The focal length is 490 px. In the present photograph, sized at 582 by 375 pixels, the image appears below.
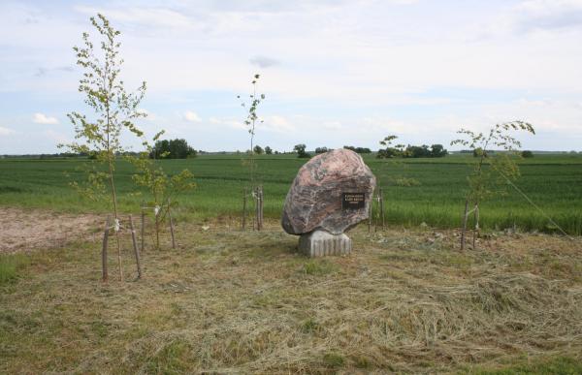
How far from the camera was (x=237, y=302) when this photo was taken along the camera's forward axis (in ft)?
26.0

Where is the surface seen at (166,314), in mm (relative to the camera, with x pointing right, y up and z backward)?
(-1919, -1957, -7516)

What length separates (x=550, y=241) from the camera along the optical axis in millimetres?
12781

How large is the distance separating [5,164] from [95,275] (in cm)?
5904

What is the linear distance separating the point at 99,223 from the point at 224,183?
15549 millimetres

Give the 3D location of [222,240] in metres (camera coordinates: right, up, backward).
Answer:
(-1.81, -1.41, -12.90)

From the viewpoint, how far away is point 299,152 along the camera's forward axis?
66438mm

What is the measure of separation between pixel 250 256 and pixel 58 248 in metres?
5.32

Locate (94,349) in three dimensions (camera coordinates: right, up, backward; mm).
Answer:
(-2613, -2155, -6492)

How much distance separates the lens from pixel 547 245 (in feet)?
40.4

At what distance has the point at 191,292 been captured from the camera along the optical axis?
28.2ft

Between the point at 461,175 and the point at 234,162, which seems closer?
the point at 461,175

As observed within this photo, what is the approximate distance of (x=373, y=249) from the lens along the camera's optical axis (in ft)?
38.3

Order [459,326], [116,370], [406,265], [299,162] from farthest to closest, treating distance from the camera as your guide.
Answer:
[299,162] > [406,265] > [459,326] > [116,370]

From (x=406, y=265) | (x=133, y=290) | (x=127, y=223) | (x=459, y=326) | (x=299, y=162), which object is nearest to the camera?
(x=459, y=326)

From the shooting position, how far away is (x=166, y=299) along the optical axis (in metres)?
8.19

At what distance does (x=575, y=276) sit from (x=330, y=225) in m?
4.99

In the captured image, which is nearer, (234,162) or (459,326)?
(459,326)

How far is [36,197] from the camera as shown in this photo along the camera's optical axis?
73.9ft

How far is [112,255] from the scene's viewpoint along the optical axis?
1159cm

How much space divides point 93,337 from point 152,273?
297 centimetres

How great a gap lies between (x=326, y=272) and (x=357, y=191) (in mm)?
2153

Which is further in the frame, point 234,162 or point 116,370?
point 234,162
